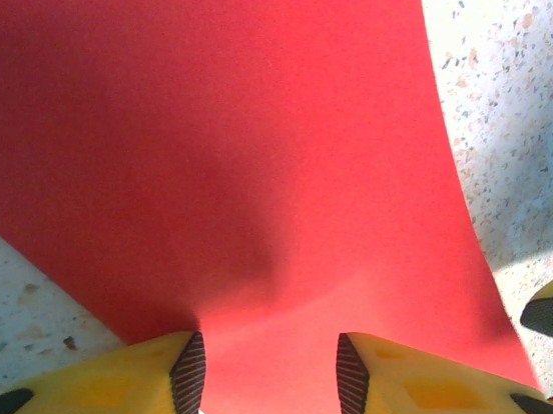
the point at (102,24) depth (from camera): 60 mm
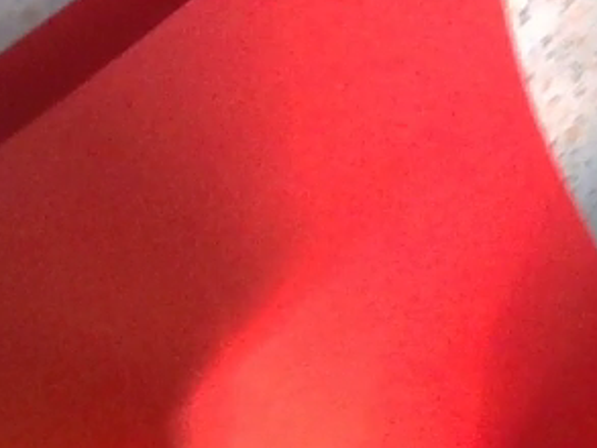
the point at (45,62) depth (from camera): 89 mm
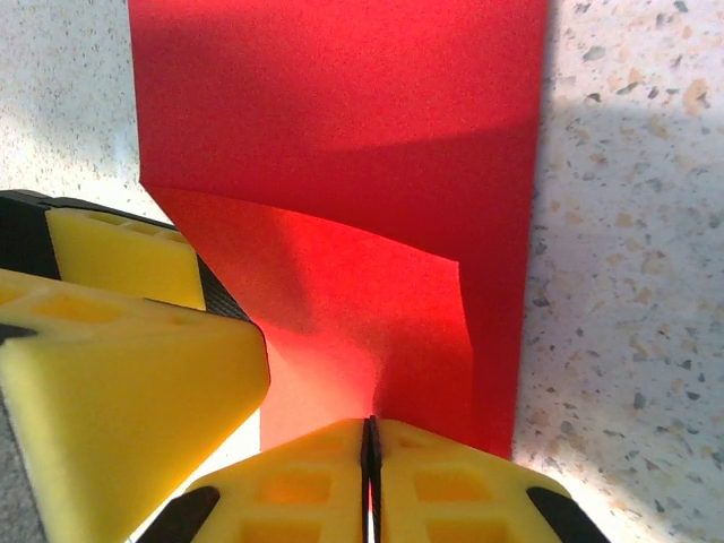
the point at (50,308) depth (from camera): 66 mm
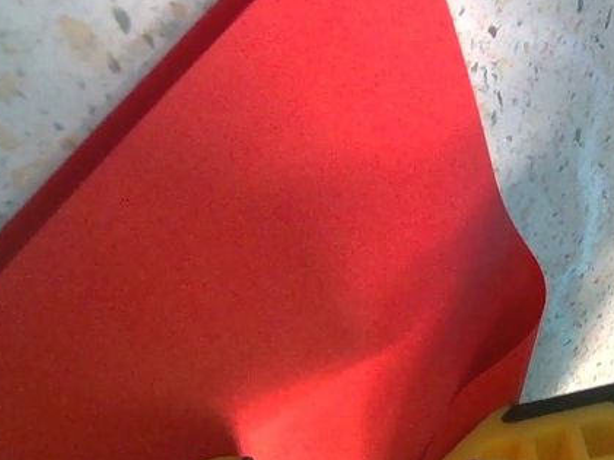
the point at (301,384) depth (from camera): 96 mm
